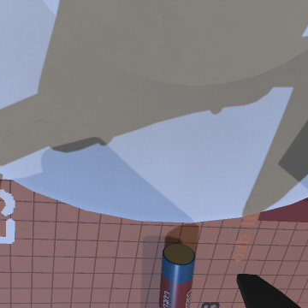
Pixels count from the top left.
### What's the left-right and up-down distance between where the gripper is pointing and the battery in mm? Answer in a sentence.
Translate 30 mm to the right and 20 mm down.

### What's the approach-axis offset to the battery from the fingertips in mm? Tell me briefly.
Looks like 21 mm.

